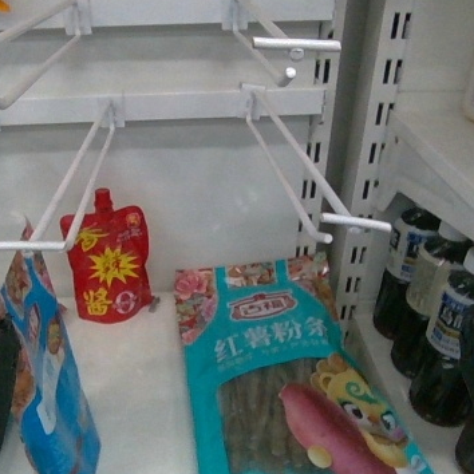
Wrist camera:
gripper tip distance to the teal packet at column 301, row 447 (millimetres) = 407
